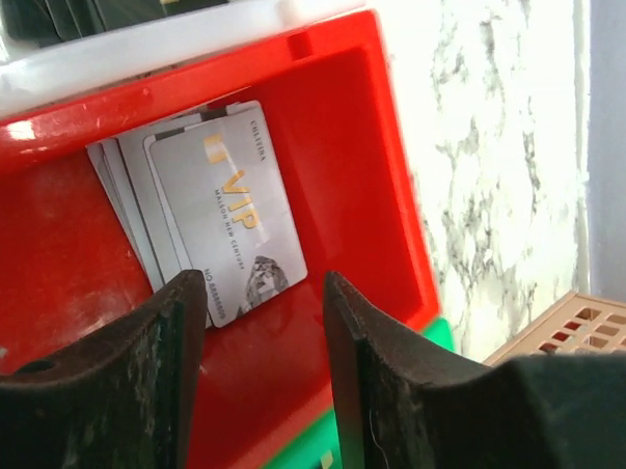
How much does the wrist need to advance for the fingertips to be even with the silvery grey card near (x=219, y=177)?
Roughly 5.8 centimeters

teleop check: sideways distance from claw to the green tray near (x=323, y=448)?
Right: 2.0 centimeters

Determine the left-right offset of the silvery grey card near (x=219, y=177) from the fingertips.
Left: 2.0 centimeters

